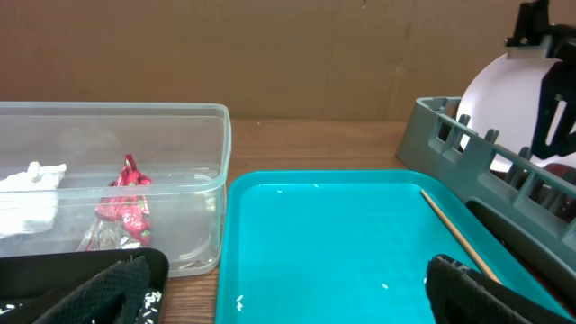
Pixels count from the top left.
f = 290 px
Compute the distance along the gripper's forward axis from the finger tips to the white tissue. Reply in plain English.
11 centimetres ahead.

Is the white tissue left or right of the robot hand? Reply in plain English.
I'm going with left.

